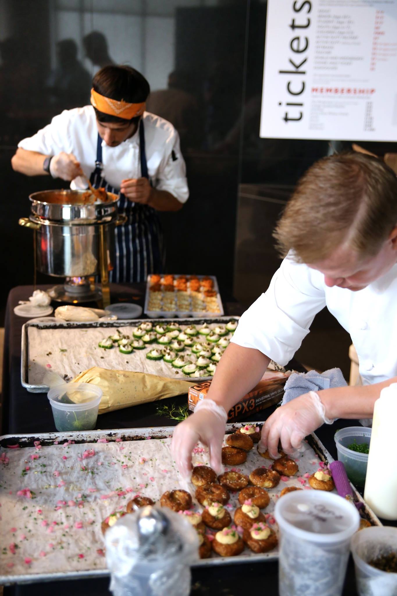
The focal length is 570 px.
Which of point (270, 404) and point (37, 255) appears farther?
point (37, 255)

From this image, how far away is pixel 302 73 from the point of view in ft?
13.9

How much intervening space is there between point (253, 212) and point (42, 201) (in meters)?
2.35

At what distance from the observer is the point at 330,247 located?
1206 mm

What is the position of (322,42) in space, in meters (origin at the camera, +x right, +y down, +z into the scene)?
(0.92, -1.88, 4.18)

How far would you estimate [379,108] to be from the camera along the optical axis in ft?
14.2

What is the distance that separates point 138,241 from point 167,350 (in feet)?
4.19

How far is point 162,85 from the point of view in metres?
4.40

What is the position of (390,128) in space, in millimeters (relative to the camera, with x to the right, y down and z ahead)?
(1486, -1307, 4383)

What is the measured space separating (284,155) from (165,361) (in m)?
2.97

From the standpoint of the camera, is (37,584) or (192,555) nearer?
(192,555)

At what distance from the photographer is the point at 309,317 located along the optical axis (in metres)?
1.75

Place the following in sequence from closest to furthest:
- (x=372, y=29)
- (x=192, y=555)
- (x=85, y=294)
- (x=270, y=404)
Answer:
1. (x=192, y=555)
2. (x=270, y=404)
3. (x=85, y=294)
4. (x=372, y=29)

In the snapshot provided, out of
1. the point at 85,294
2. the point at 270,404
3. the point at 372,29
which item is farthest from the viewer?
the point at 372,29

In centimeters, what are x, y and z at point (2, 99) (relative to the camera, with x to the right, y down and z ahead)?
(-149, -151, 432)

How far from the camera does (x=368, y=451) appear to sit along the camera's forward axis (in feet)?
4.59

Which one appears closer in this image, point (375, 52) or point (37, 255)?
point (37, 255)

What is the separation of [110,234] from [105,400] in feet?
3.73

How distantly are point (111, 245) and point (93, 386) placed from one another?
3.77 ft

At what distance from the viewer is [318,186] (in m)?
1.19

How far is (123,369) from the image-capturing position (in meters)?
2.00

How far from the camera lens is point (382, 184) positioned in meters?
1.19

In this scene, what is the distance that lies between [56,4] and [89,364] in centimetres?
325
